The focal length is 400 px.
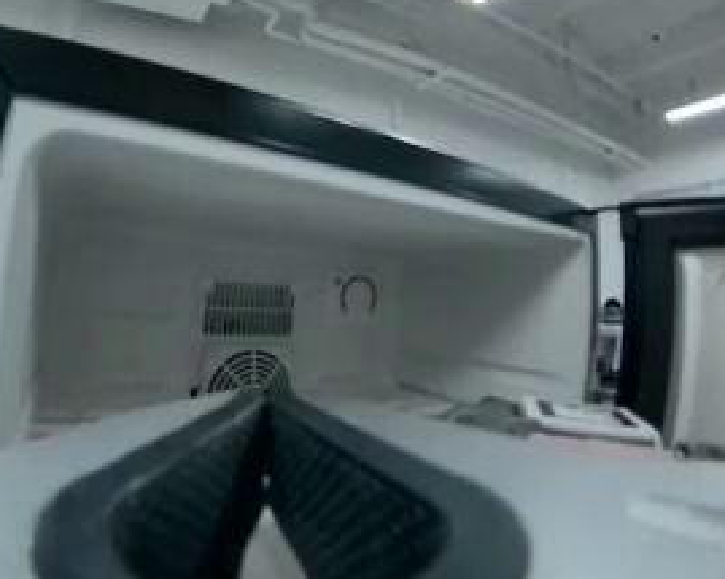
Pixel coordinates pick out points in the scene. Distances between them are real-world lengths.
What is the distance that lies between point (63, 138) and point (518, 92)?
4.158 m

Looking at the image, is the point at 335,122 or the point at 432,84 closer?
the point at 335,122

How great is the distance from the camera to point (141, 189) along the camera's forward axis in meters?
0.156

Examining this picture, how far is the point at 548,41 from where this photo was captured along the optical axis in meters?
2.714

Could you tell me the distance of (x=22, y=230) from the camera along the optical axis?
95 mm

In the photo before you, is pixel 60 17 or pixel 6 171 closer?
pixel 6 171

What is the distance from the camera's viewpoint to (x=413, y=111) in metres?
3.189

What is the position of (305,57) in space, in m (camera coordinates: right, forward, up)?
(-0.342, 2.621, 1.665)

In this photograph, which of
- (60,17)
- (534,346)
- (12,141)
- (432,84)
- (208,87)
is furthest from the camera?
(432,84)

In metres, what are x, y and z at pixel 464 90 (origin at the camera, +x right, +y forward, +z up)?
(0.898, 3.120, 1.561)

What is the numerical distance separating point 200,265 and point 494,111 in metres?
3.826

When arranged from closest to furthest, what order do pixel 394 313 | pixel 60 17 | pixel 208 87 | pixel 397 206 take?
pixel 208 87 → pixel 397 206 → pixel 394 313 → pixel 60 17

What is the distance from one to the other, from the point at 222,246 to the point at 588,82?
504.5 centimetres

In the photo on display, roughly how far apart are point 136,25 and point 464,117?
2835 millimetres

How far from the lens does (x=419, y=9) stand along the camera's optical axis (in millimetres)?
2738

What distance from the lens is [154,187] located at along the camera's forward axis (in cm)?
15.2

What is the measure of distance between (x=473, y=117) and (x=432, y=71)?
95.2cm

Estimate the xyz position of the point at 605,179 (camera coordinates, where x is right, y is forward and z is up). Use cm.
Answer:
(311.4, 496.0, 123.8)

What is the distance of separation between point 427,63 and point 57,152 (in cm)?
301.7

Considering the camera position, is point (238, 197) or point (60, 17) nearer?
point (238, 197)

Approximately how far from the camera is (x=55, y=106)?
85 millimetres

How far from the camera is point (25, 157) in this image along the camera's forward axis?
83mm

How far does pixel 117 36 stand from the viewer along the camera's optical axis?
1.882 m
